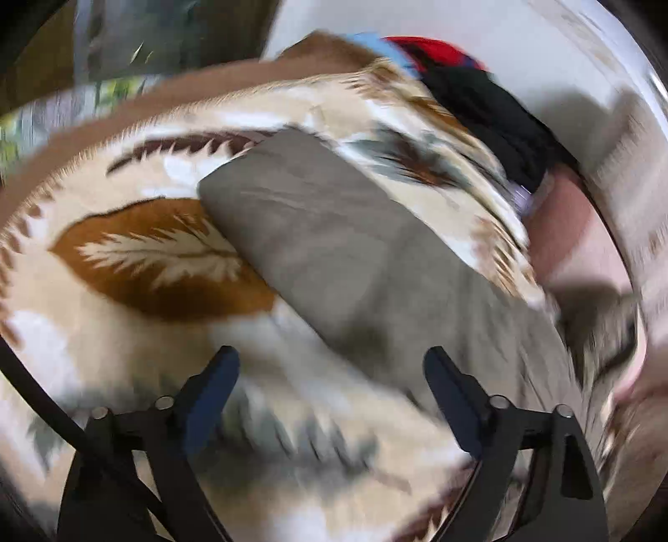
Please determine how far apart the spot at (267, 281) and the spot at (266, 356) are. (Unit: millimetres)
46 millimetres
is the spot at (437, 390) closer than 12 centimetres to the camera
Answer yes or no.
yes
